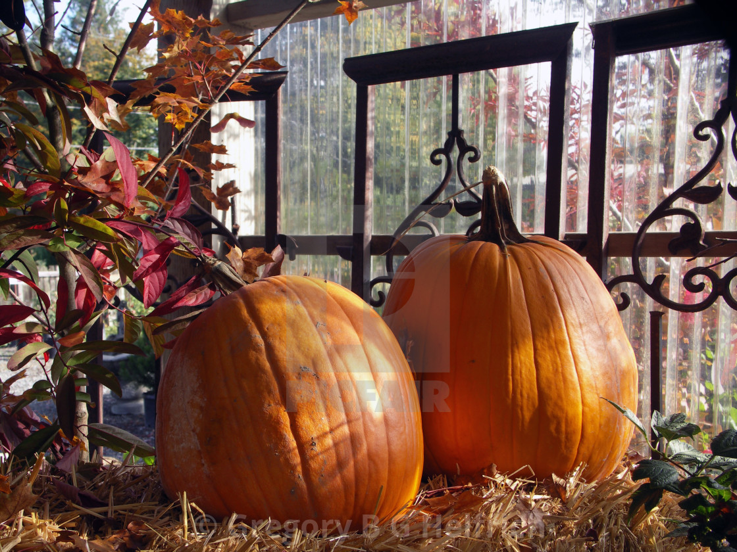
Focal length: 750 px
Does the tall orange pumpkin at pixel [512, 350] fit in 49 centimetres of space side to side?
yep
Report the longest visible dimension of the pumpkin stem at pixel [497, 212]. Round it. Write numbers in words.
twelve centimetres
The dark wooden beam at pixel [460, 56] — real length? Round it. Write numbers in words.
thirty-eight centimetres
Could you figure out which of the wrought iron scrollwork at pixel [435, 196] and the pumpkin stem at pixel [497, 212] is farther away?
the wrought iron scrollwork
